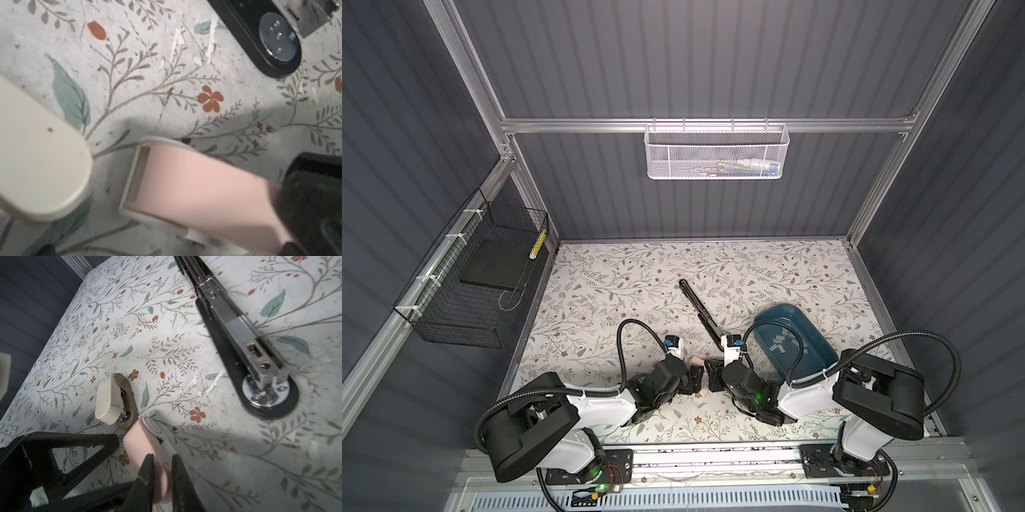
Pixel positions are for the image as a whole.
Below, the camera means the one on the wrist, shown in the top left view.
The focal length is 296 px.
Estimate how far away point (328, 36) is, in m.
0.205
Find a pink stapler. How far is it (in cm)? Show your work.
Pixel: (192, 197)
Endpoints: (130, 171), (287, 229)
Apparent size = sqrt((287 - 130)^2 + (229 - 171)^2) = 167 px
True size: about 5.6 cm
Depth = focal length * true size / apparent size = 296 * 5.6 / 167 = 9.9 cm
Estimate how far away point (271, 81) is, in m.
0.169
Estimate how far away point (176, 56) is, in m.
0.147
